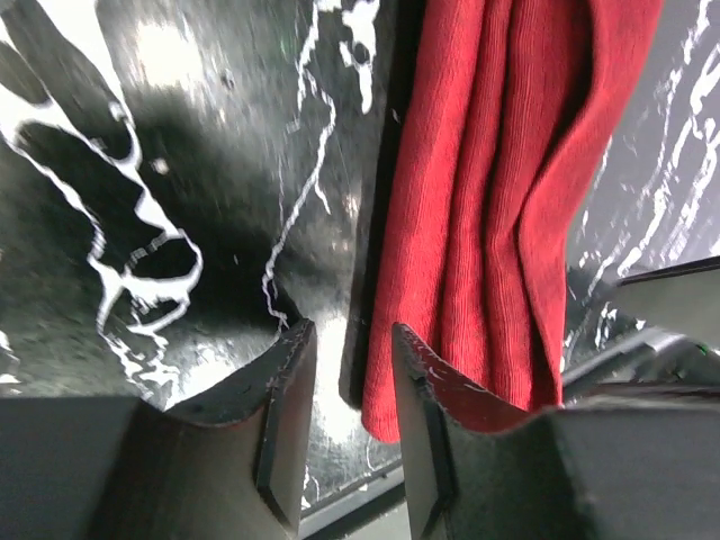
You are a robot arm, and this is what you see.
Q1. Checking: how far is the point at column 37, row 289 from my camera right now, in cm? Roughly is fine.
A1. 10 cm

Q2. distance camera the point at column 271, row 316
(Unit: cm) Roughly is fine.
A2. 14 cm

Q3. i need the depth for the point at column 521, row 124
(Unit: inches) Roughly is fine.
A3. 5 in

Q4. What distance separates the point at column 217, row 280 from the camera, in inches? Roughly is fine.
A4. 5 in

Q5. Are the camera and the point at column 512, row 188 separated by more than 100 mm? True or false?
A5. True

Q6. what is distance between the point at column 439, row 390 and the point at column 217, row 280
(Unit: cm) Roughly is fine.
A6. 7 cm

